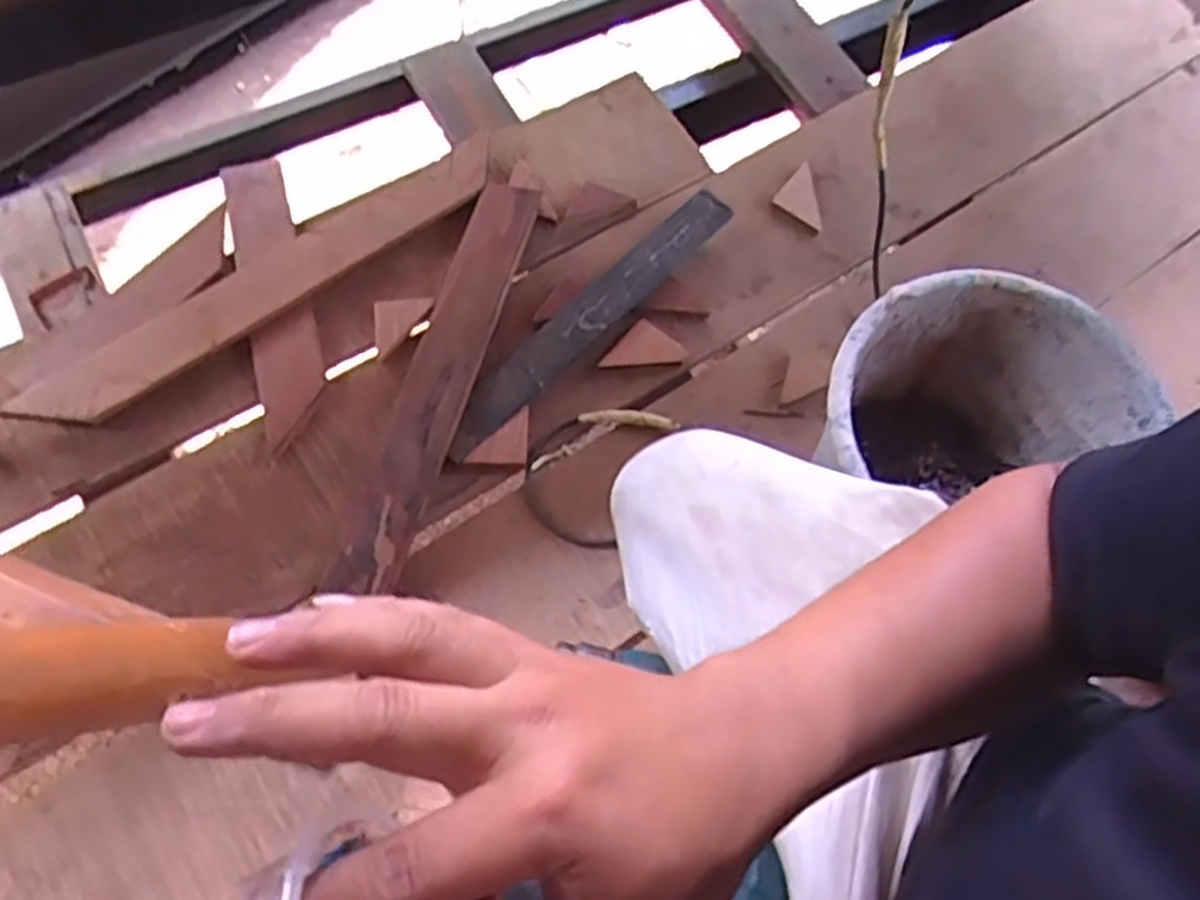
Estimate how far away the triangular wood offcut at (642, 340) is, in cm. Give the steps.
Edge pixels: (600, 360), (687, 354)
Actual span ~ 9.3 cm
Span in the image = sqrt((687 - 600)**2 + (360 - 354)**2) = 87 px
Focal length ~ 870 px
Depth = focal length * actual span / span in the image = 870 * 9.3 / 87 = 93.0 cm
